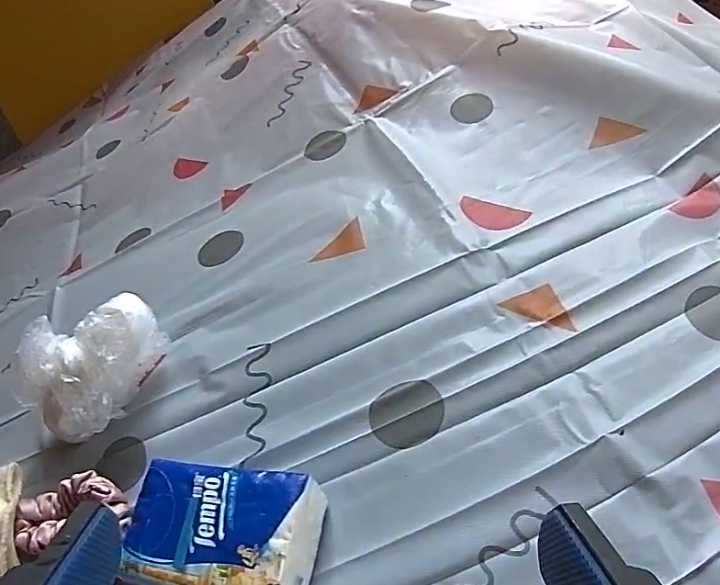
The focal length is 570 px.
> From the camera, how far is the surface at column 673, row 511?
around 16.0 cm
> Which has the larger depth value, the surface at column 199, row 571 or the surface at column 414, row 55?
the surface at column 414, row 55
> Estimate how far from the lens the surface at column 187, row 166 is.
around 42.2 cm
> camera to the surface at column 314, row 569 distance pls
around 18.5 cm
> Is the distance from the camera to the surface at column 119, row 265 smaller than the distance from the camera to the surface at column 346, row 426? Yes or no?
no
